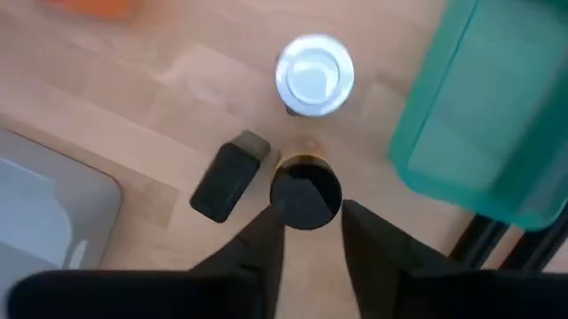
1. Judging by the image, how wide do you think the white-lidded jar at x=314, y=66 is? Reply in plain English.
4 centimeters or so.
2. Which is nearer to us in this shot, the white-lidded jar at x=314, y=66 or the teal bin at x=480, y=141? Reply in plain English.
The white-lidded jar, it seems.
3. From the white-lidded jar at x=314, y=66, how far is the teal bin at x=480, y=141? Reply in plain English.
About 21 centimeters apart.
